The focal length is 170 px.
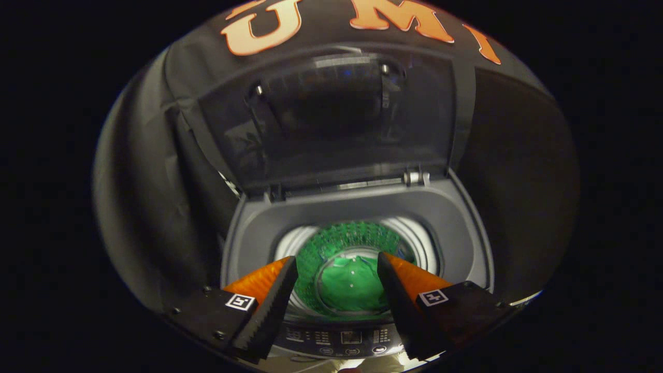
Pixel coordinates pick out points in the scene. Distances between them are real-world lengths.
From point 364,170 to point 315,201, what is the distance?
0.102 metres

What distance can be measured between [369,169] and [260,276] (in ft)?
0.794

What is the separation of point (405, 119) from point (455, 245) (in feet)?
0.795

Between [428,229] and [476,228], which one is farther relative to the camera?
[428,229]

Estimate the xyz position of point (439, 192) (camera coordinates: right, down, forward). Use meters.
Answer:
(0.168, -0.002, 0.240)

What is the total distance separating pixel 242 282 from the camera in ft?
0.300

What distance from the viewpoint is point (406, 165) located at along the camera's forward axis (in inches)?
10.76

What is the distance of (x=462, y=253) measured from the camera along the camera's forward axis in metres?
0.197

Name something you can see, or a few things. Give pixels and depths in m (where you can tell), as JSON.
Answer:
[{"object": "top-loading washing machine", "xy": [455, 217], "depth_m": 0.224}, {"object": "dark see-through lid", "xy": [336, 119]}, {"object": "shiny drum wall", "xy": [357, 233]}, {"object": "green garment", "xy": [352, 285]}]

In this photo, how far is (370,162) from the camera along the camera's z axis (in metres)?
0.272

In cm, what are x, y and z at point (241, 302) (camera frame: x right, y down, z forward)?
(-5.1, 6.7, 6.1)

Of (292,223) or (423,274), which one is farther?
(292,223)

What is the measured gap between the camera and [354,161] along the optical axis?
0.893 feet

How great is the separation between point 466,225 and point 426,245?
8.9 cm

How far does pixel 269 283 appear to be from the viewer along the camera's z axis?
0.320 ft

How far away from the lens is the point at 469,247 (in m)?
0.186

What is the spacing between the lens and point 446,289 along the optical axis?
6.7cm
